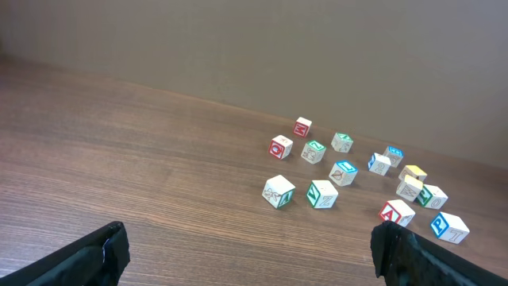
Should the hand be moved left or right to match up with the red-lettered cube located at (281, 144)? -> Right for the red-lettered cube located at (281, 144).
Please report the left/right offset of the small wooden cube located at (279, 187) from the gripper. -> Roughly 3.4 cm to the right for the small wooden cube located at (279, 187).
What lateral offset separates the cream oval-marked cube located at (450, 229) from the gripper's fingertips? -> It comes to 28.1 cm to the right.
9.2 cm forward along the gripper axis — would that still leave it short of the small wooden cube located at (279, 187)? Answer yes or no. -> yes
Depth of the red-lettered cube located at (281, 144) from the viewer? -> Estimated at 45.2 cm.
How far in front of the tool tip does the cream oval-marked cube located at (450, 229) sit along the tool axis, ignoring sideways offset? -> About 20.5 cm.
